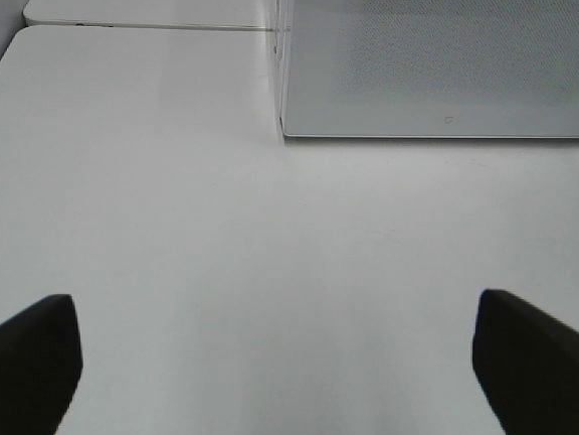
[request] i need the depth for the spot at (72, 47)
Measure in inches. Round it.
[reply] Approx. 25 inches.
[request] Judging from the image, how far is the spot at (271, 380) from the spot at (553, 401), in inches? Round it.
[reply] Approx. 11 inches.
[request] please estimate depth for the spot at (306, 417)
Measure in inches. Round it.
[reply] Approx. 14 inches.
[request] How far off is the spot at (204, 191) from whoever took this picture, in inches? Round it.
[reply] Approx. 19 inches.
